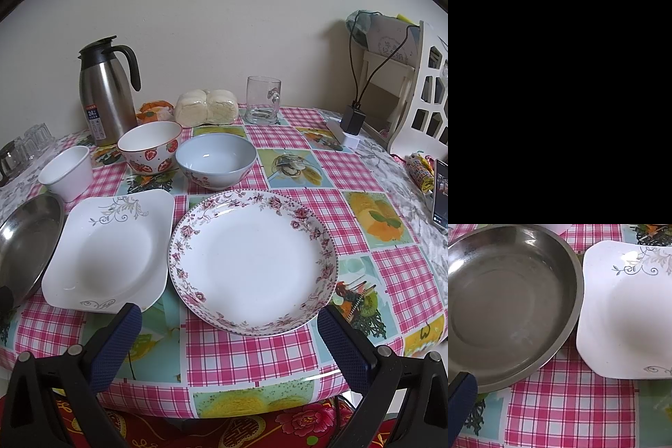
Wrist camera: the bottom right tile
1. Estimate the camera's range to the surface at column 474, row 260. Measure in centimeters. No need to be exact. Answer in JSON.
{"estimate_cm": 31}
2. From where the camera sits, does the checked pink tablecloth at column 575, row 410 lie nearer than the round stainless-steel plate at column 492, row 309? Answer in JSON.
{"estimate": true}
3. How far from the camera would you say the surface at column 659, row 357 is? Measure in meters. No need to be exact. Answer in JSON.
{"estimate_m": 0.22}
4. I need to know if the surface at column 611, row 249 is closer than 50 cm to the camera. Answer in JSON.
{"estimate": true}
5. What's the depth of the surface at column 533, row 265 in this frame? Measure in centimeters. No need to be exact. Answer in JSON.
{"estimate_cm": 29}
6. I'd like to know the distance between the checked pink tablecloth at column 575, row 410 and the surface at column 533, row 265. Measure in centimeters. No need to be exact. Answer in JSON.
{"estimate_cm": 19}
